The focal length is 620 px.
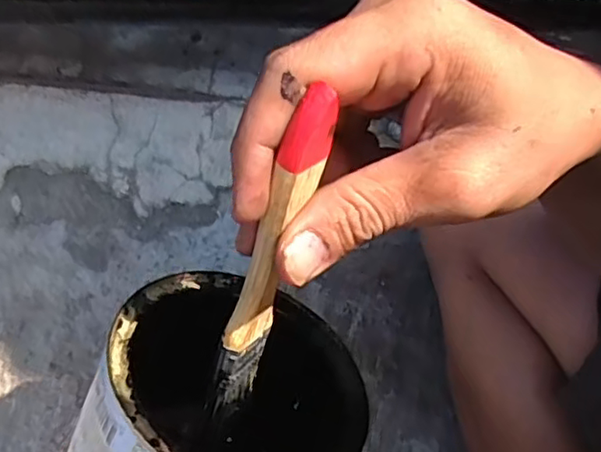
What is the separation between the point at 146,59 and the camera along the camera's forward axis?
53.6 cm

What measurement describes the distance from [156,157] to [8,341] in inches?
7.60

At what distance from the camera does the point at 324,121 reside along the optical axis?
0.165 metres

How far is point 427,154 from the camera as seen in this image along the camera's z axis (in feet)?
0.595

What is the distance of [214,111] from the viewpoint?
51.3 cm

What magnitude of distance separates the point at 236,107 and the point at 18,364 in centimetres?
27.5

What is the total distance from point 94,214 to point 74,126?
77mm

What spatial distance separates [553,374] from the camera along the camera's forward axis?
0.394 meters

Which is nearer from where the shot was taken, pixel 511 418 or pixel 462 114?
pixel 462 114

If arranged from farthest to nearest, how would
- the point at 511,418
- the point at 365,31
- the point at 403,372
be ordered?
the point at 403,372 → the point at 511,418 → the point at 365,31

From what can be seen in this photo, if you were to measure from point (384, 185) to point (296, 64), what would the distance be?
45mm

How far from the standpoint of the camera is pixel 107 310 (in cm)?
51.5

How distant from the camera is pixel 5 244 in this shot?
1.719 feet

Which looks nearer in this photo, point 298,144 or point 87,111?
point 298,144

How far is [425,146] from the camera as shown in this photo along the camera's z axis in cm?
18.2

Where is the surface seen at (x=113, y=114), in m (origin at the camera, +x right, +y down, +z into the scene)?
(-0.157, -0.094, 0.523)

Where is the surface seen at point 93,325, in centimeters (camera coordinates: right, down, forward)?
(-17.1, 8.2, 51.2)

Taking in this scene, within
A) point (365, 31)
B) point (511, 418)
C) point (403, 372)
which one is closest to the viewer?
point (365, 31)

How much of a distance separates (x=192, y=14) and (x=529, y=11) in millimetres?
222

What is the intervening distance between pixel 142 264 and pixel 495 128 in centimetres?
39.5

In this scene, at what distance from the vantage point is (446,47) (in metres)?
0.166

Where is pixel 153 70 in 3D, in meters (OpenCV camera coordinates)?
(-0.124, -0.132, 0.527)

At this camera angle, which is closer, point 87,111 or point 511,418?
point 511,418
